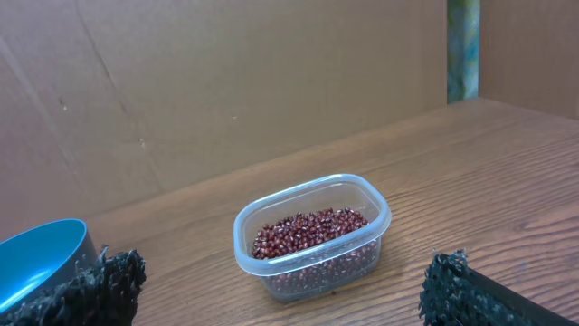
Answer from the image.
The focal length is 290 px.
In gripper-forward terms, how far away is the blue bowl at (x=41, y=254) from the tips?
Close to 8.6 in.
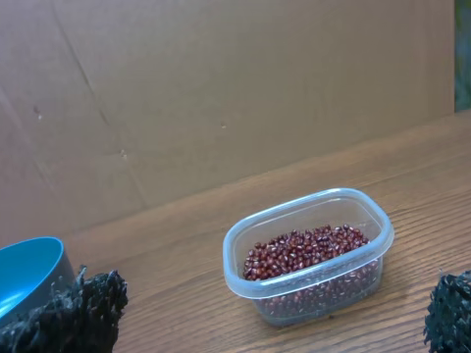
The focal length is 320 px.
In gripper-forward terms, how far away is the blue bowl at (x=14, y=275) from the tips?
Close to 8.6 in.
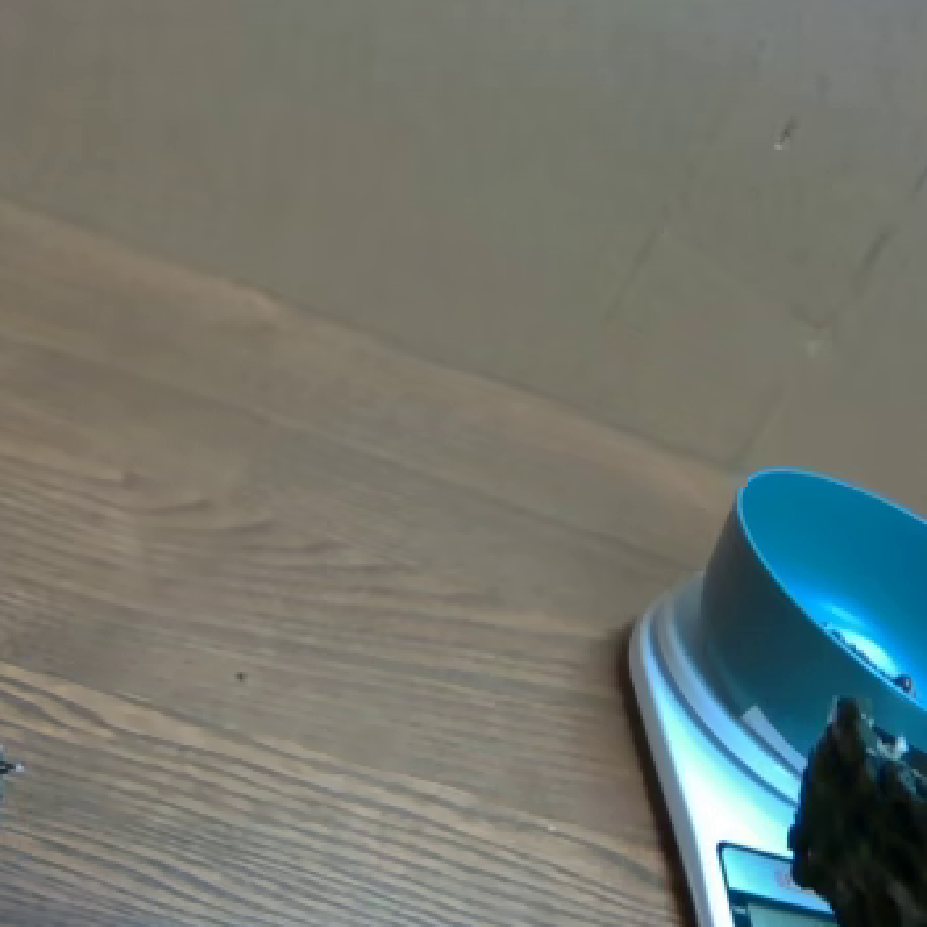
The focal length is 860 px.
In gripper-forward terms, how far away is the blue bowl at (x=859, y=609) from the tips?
Close to 10.7 in.
